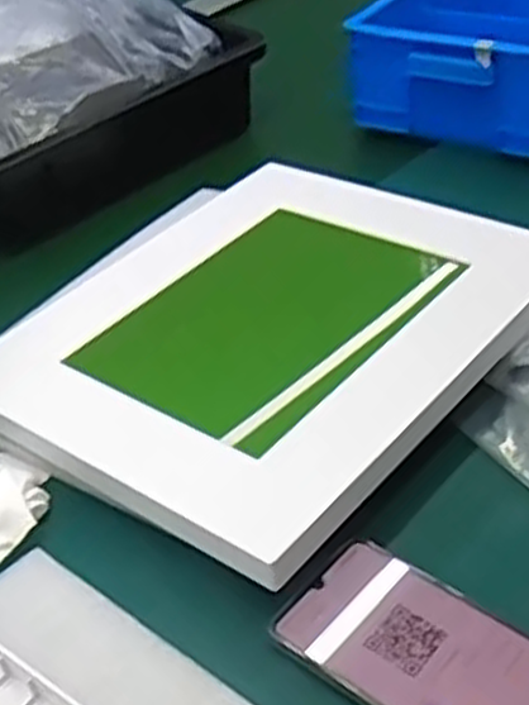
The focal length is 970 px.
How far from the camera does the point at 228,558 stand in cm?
44.5

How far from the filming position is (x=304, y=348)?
2.315 feet

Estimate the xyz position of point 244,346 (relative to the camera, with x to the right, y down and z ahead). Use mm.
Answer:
(-14, -4, 722)

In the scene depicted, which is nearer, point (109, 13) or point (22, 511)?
point (22, 511)

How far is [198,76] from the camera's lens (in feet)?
2.60

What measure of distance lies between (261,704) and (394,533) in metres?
0.13

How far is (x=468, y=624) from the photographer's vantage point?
423mm

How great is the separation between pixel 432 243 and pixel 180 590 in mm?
297

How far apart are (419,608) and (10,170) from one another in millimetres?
441

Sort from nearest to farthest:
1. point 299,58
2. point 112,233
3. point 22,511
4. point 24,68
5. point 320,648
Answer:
point 320,648 → point 22,511 → point 24,68 → point 112,233 → point 299,58

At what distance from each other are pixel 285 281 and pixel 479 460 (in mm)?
231

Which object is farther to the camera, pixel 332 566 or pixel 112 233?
pixel 112 233

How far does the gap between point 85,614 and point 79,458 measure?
84 millimetres

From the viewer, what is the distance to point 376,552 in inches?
18.09

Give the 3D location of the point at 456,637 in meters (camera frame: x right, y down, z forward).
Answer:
(0.085, 0.127, 0.419)

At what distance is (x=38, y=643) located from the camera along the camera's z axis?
43.2 centimetres

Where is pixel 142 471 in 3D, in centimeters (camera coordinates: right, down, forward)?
(-6.1, 5.9, 47.8)

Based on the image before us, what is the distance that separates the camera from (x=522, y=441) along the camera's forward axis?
51.8cm

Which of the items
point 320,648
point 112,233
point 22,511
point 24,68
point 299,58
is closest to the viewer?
point 320,648

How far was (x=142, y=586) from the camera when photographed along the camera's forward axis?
1.507ft

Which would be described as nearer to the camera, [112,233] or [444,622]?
[444,622]

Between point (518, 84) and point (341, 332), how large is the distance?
0.22 m

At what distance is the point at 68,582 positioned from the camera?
1.518ft
